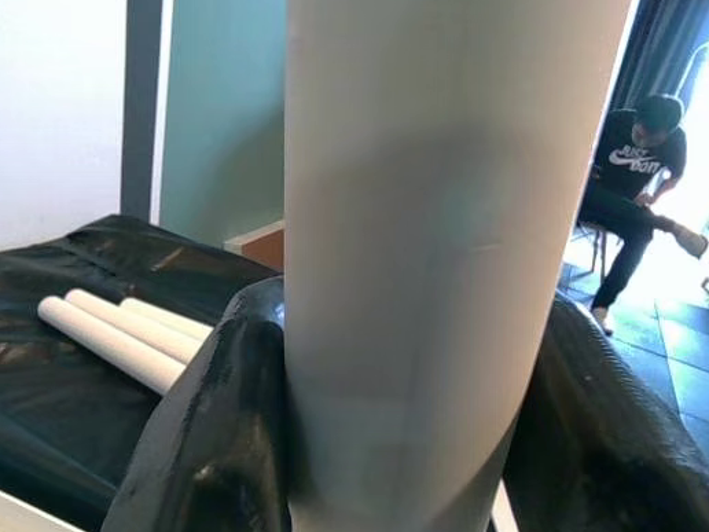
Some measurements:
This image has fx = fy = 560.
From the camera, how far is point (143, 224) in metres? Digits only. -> 0.806
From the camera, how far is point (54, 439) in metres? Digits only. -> 0.391
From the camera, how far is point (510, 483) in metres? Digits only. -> 0.075
